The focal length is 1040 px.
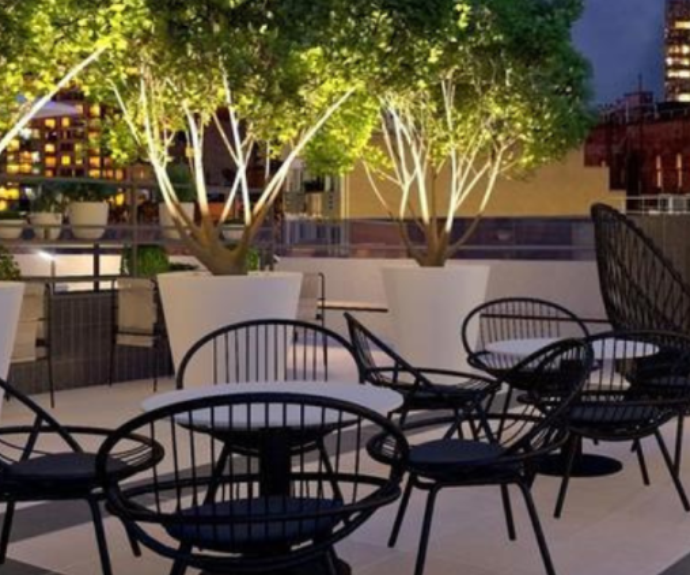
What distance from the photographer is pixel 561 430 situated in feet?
12.7

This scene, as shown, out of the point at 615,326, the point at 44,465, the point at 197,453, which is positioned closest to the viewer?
the point at 44,465

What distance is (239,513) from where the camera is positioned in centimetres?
284

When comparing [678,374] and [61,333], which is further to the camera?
[61,333]

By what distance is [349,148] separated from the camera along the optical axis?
1045 cm

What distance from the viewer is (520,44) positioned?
9685 millimetres

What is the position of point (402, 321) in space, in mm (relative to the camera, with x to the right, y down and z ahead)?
(504, 292, 9064)

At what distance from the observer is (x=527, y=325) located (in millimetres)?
10646

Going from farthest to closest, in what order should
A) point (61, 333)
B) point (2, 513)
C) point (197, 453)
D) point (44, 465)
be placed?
point (61, 333), point (197, 453), point (2, 513), point (44, 465)

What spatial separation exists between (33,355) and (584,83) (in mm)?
6152

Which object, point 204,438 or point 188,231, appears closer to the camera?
point 204,438

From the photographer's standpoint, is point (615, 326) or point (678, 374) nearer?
point (678, 374)

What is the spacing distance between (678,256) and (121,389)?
16.0ft

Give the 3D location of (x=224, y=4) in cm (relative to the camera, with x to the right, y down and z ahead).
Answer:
(-80, -189, 692)

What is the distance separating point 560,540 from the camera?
164 inches

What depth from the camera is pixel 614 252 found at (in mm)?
6774

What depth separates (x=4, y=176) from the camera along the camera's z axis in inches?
315

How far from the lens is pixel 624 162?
48170mm

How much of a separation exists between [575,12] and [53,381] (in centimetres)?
594

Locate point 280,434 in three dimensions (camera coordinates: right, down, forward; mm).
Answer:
(-207, 471, 3388)

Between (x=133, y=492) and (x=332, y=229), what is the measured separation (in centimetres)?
1166

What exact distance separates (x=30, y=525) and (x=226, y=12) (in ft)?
13.0

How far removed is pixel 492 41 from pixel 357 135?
1570 millimetres
